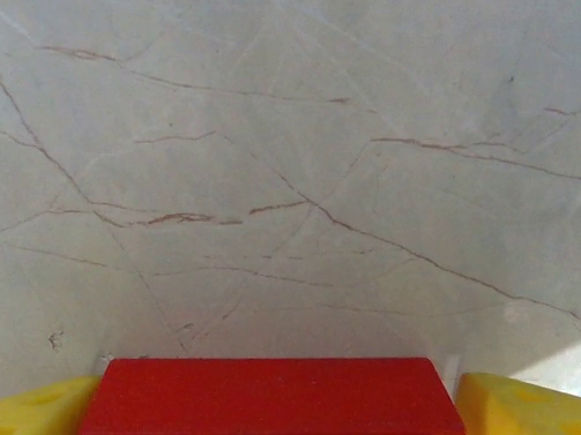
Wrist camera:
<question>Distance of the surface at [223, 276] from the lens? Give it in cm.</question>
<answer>8.2 cm</answer>
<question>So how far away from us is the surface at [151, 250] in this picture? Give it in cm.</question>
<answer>8.0 cm</answer>
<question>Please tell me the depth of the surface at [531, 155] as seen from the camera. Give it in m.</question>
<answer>0.077 m</answer>
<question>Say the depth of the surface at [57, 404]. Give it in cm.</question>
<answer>7.4 cm</answer>
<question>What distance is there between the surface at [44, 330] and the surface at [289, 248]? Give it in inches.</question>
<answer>1.9 in</answer>
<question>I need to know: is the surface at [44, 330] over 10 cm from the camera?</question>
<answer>No</answer>
